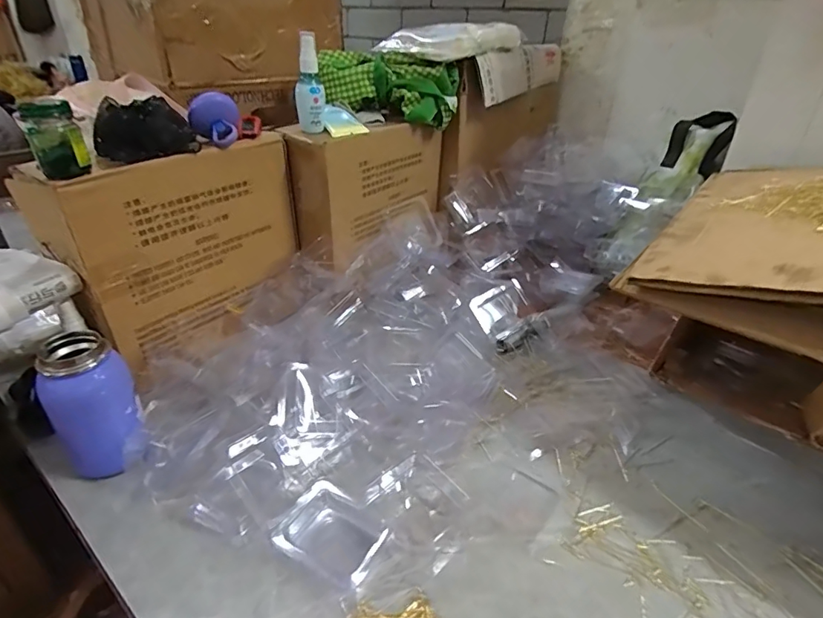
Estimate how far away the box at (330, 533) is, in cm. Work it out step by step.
Edges: (285, 515), (368, 573)
Actual size: about 9.0 cm
Size in pixels = sqrt((368 - 285)^2 + (573 - 515)^2) = 101 px
Focal length: about 470 px
Depth = focal length * actual size / size in pixels = 470 * 9.0 / 101 = 41.9 cm
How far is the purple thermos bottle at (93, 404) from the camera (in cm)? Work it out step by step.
Edges: (54, 336), (122, 472)
Actual size: about 15.1 cm
Size in pixels = sqrt((122 - 54)^2 + (472 - 336)^2) = 152 px
Depth = focal length * actual size / size in pixels = 470 * 15.1 / 152 = 46.7 cm
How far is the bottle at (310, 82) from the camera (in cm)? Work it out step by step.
Edges: (309, 31), (309, 134)
Actual size: about 13.7 cm
Size in pixels = 134 - 31 = 103 px
Depth = focal length * actual size / size in pixels = 470 * 13.7 / 103 = 62.5 cm
